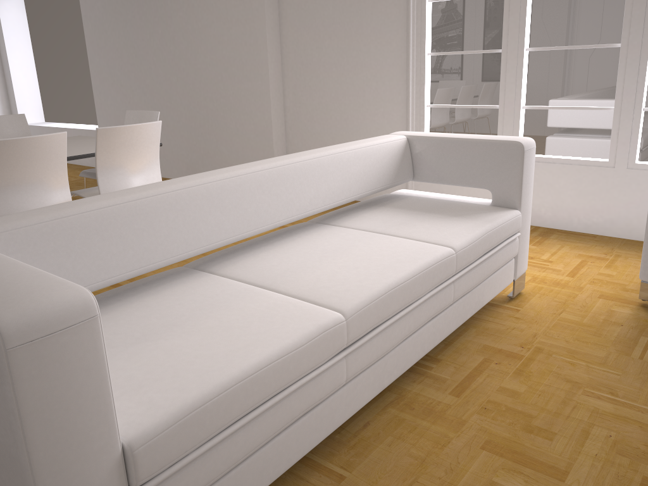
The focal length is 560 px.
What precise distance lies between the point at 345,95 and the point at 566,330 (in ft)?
10.3

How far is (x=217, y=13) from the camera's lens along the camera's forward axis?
18.4 ft

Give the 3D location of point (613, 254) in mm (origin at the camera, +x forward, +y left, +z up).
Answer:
(3625, -1871, -152)

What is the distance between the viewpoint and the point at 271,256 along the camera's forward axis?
7.22 feet

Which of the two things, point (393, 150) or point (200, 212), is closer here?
point (200, 212)

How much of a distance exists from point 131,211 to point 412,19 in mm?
3420

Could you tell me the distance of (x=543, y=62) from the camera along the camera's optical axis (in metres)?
4.03

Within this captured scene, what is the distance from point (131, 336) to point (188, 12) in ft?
16.7

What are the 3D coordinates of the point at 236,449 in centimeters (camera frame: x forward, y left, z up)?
(141, 22, -55)

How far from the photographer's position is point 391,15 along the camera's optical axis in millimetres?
4634

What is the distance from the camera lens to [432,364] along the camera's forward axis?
2390 mm

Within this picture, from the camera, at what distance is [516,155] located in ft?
9.10

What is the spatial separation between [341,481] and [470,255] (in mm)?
1089

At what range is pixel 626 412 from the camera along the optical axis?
2.02 m

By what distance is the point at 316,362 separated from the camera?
63.7 inches

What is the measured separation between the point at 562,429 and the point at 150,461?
142 centimetres

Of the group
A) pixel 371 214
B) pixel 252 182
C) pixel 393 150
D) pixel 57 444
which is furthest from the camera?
pixel 393 150

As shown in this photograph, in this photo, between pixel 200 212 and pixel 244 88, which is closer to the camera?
pixel 200 212

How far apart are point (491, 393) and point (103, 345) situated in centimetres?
158

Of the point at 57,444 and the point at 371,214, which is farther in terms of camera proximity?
the point at 371,214

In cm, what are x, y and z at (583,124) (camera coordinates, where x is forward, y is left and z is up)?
(397, -183, 76)

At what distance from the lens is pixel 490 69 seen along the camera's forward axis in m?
4.29

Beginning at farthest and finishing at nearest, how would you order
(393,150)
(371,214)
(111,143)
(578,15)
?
(578,15) → (111,143) → (393,150) → (371,214)
